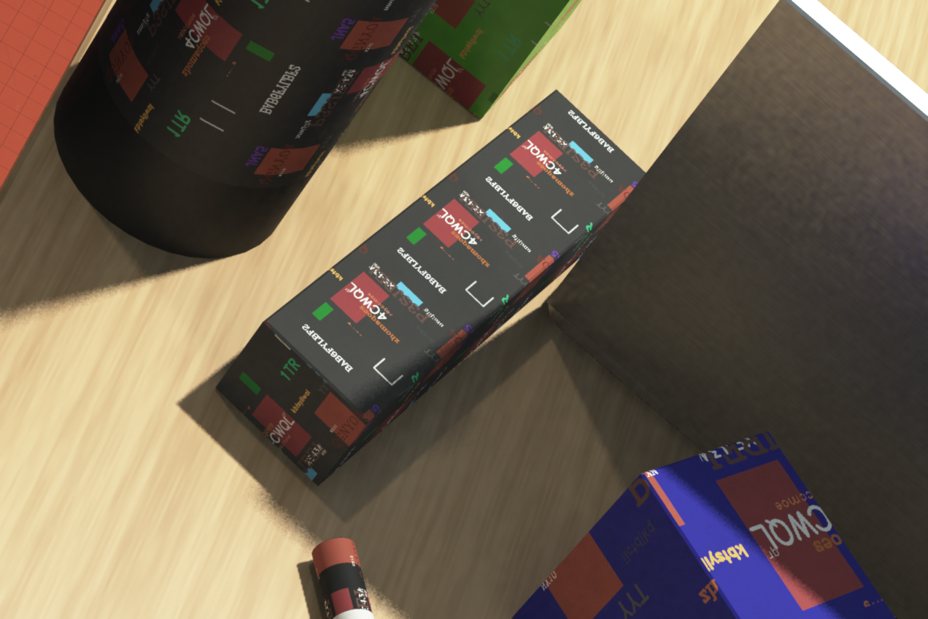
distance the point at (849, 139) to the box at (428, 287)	16.7 cm
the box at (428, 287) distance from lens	116.8 cm
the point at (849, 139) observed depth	107.5 cm
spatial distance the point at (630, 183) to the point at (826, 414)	12.4 cm
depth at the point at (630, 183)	124.9 cm
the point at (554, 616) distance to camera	113.1 cm
